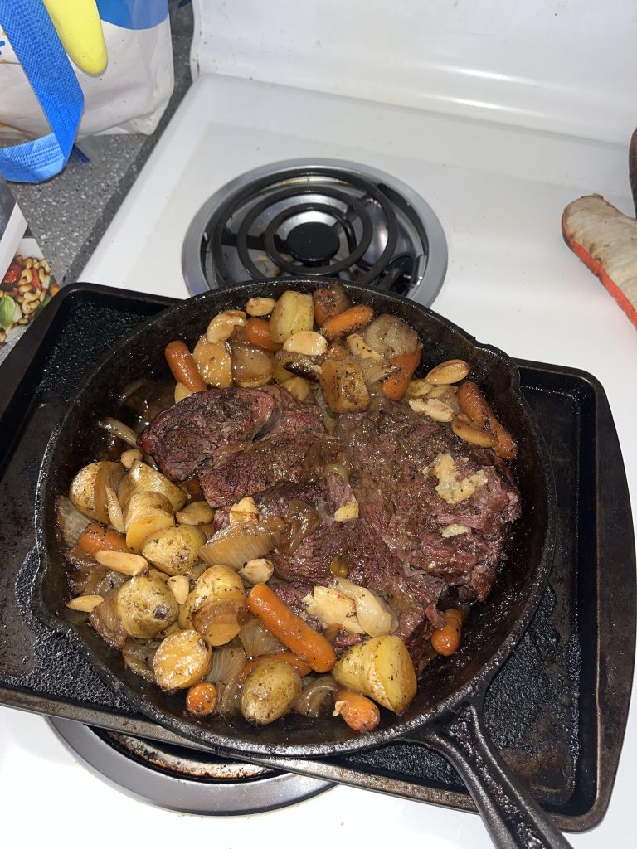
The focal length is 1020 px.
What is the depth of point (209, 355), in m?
0.734
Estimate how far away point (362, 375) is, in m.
0.714
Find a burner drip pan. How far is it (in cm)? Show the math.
Position in the image: (183, 773)
Endpoints: (54, 730), (328, 788)
Apparent span = √((328 − 54)² + (788 − 730)²) = 280 px
Physical span ≈ 17.9 cm
Distance = focal length × physical span / apparent span = 1020 × 17.9 / 280 = 65.2 cm
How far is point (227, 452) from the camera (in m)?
0.704
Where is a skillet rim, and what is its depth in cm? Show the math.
Position in the image: (357, 740)
Endpoints: (42, 562), (552, 545)
Apparent span = √((552 − 42)² + (562 − 545)²) = 510 px
Physical span ≈ 29.6 cm
Distance = focal length × physical span / apparent span = 1020 × 29.6 / 510 = 59.2 cm
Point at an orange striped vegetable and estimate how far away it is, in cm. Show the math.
Position in the image: (290, 629)
Endpoints: (250, 591), (331, 667)
Apparent span = √((331 − 250)² + (667 − 591)²) = 111 px
Physical span ≈ 7.0 cm
Distance = focal length × physical span / apparent span = 1020 × 7.0 / 111 = 64.3 cm
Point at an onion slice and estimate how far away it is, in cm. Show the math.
Position in the image: (238, 544)
Endpoints: (199, 555), (274, 535)
Apparent span = √((274 − 199)² + (555 − 535)²) = 78 px
Physical span ≈ 5.0 cm
Distance = focal length × physical span / apparent span = 1020 × 5.0 / 78 = 65.4 cm
